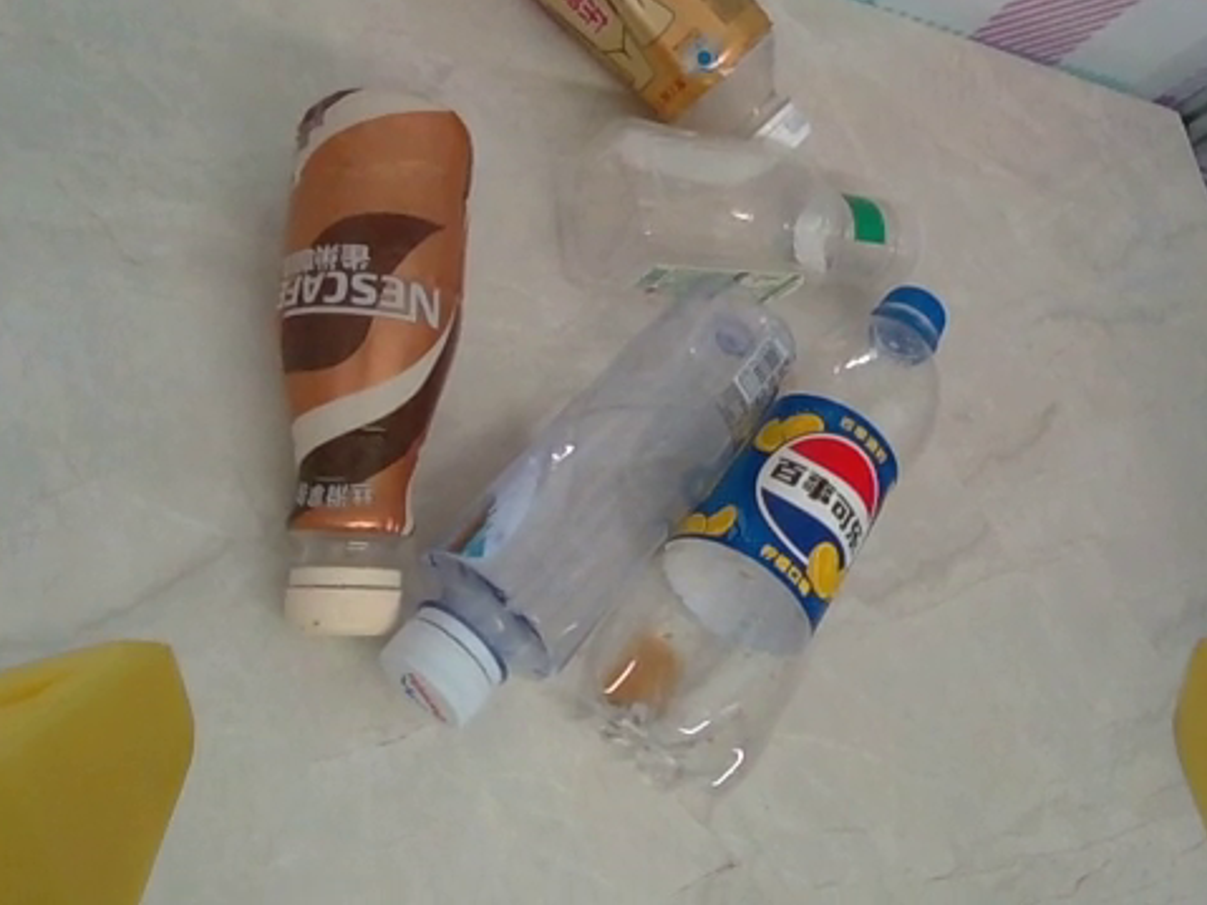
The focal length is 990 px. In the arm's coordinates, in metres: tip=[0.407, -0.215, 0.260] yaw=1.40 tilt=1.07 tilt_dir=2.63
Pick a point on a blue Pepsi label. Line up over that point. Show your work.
Blue Pepsi label: pixel (797, 502)
Spot straight below the gripper: (222, 814)
Offset right in the image ≈ 0.153 m
Offset up in the image ≈ 0.095 m
Image right, in the arm's axes = (cos(yaw), sin(yaw)) = (cos(1.40), sin(1.40)) = (0.170, 0.985)
Image up, in the arm's axes = (-sin(yaw), cos(yaw)) = (-0.985, 0.170)
Move = offset right · image right + offset up · image up = 0.153 · (0.170, 0.985) + 0.095 · (-0.985, 0.170) = (-0.068, 0.167) m
Target = tip + move = (0.407, -0.215) + (-0.068, 0.167) = (0.339, -0.048) m
Length of the move = √((-0.068)² + 0.167²) = 0.180 m
Already lined up (within 0.02 m)? 0.180 ≥ 0.02, so no
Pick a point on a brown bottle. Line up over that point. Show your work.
Brown bottle: pixel (371, 288)
Spot straight below the gripper: (222, 814)
Offset right in the image ≈ 0.003 m
Offset up in the image ≈ 0.135 m
Image right, in the arm's axes = (cos(yaw), sin(yaw)) = (cos(1.40), sin(1.40)) = (0.170, 0.985)
Image up, in the arm's axes = (-sin(yaw), cos(yaw)) = (-0.985, 0.170)
Move = offset right · image right + offset up · image up = 0.003 · (0.170, 0.985) + 0.135 · (-0.985, 0.170) = (-0.132, 0.026) m
Target = tip + move = (0.407, -0.215) + (-0.132, 0.026) = (0.275, -0.189) m
Length of the move = √((-0.132)² + 0.026²) = 0.135 m
Already lined up (within 0.02 m)? 0.135 ≥ 0.02, so no
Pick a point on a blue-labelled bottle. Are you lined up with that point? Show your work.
Blue-labelled bottle: pixel (691, 669)
Spot straight below the gripper: (222, 814)
Offset right in the image ≈ 0.148 m
Offset up in the image ≈ 0.051 m
Image right, in the arm's axes = (cos(yaw), sin(yaw)) = (cos(1.40), sin(1.40)) = (0.170, 0.985)
Image up, in the arm's axes = (-sin(yaw), cos(yaw)) = (-0.985, 0.170)
Move = offset right · image right + offset up · image up = 0.148 · (0.170, 0.985) + 0.051 · (-0.985, 0.170) = (-0.025, 0.154) m
Target = tip + move = (0.407, -0.215) + (-0.025, 0.154) = (0.382, -0.061) m
Length of the move = √((-0.025)² + 0.154²) = 0.156 m
Lined up (within 0.02 m)? 0.156 ≥ 0.02, so no
